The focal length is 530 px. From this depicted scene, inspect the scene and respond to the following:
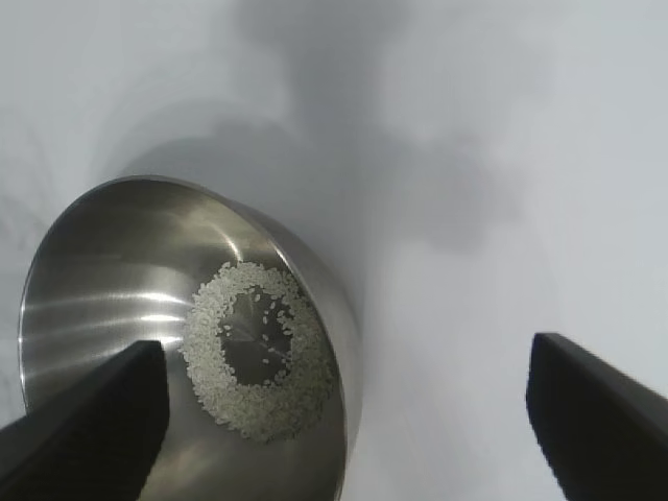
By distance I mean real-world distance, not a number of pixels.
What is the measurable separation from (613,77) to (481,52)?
0.061 m

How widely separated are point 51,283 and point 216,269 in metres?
0.087

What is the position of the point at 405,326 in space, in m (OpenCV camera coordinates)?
(0.036, 0.046, 0.284)

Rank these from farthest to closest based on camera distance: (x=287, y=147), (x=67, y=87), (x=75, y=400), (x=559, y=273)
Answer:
(x=67, y=87) → (x=287, y=147) → (x=559, y=273) → (x=75, y=400)

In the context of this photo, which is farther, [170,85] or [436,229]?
[170,85]

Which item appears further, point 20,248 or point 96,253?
point 20,248

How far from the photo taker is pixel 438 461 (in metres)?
0.277

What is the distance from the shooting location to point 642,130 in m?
0.241

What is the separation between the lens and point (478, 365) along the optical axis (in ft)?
0.883

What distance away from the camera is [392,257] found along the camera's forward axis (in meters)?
0.286

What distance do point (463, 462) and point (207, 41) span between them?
0.927ft

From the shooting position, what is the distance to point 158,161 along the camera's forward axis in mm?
348

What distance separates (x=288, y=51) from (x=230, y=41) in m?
0.042

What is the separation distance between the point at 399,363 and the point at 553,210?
0.362 feet

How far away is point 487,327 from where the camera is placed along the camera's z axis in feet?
0.877

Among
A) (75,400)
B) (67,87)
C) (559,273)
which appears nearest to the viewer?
(75,400)

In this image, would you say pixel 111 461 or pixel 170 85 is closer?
pixel 111 461

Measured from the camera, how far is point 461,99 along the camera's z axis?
272 millimetres

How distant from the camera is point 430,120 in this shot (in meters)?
0.278

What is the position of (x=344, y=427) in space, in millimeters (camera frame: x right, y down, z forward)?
(3, 70, 200)

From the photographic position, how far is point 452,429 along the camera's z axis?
0.274 metres

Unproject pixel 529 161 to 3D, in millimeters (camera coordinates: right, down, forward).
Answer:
(93, -38, 259)

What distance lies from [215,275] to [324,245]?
0.072 metres
